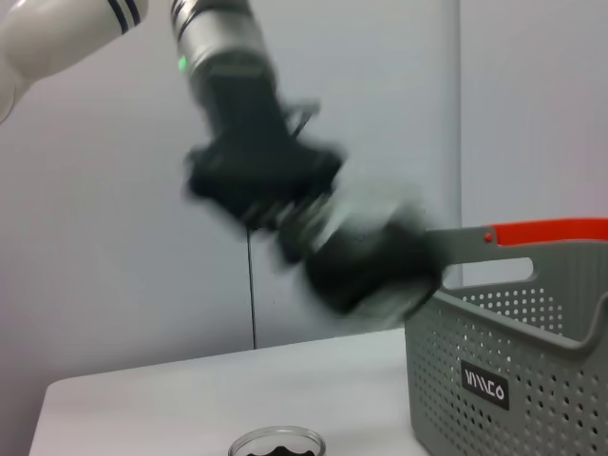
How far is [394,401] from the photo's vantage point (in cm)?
65.6

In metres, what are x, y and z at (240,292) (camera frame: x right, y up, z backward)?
(-0.108, -0.098, -0.907)

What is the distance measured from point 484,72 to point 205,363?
1.914 feet

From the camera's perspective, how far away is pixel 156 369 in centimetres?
79.3

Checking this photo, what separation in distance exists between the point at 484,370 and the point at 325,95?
57.2cm

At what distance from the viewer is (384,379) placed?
2.356 ft

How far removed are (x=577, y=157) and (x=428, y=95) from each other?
287mm

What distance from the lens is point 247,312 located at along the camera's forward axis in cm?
91.6

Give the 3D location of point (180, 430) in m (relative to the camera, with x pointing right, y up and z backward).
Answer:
(-0.135, -0.211, -0.608)

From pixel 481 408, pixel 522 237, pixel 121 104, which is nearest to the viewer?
pixel 481 408

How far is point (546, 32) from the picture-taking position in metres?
0.736

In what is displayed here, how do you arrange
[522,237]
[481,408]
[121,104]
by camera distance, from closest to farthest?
1. [481,408]
2. [522,237]
3. [121,104]

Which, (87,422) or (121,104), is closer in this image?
(87,422)

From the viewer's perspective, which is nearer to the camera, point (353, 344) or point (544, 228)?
point (544, 228)

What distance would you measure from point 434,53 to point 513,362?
64.9 centimetres

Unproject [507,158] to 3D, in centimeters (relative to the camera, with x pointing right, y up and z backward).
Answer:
(28.3, 10.3, -82.8)

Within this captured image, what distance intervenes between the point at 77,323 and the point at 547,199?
0.677 meters

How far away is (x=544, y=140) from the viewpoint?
0.756m

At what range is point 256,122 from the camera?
41.3 centimetres

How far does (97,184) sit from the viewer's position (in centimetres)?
82.7

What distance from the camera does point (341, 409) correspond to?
639mm

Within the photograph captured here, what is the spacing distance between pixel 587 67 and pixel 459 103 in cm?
26.6

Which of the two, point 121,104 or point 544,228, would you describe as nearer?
point 544,228
